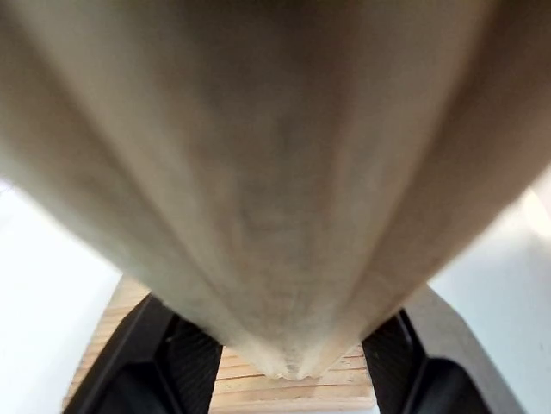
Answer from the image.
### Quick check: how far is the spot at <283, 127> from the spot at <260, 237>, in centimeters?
2.0 centimeters

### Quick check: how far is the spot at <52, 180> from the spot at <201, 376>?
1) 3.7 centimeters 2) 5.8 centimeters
2

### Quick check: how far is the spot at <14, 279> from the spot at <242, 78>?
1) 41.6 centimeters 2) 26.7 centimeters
1

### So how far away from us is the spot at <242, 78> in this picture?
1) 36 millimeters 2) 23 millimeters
1

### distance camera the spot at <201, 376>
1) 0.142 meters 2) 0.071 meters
2

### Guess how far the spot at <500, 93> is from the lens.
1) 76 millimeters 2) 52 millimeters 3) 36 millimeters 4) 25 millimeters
3

